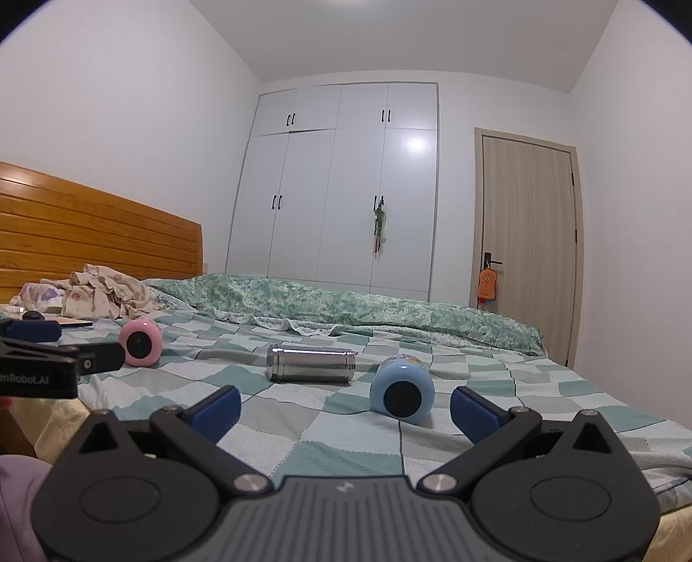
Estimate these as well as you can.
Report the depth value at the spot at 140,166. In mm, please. 1515 mm
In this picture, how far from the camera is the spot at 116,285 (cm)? 97.8 cm
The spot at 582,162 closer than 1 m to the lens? nope
